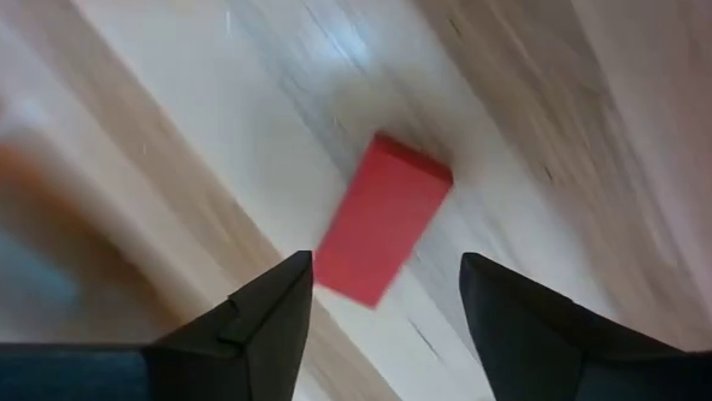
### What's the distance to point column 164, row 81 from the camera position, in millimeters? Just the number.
137

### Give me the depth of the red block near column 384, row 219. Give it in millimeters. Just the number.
132

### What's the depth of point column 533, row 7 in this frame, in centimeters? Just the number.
11.2

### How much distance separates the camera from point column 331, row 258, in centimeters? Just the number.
14.2

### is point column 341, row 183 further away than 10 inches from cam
No.

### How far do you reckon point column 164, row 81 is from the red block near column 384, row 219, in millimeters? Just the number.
92

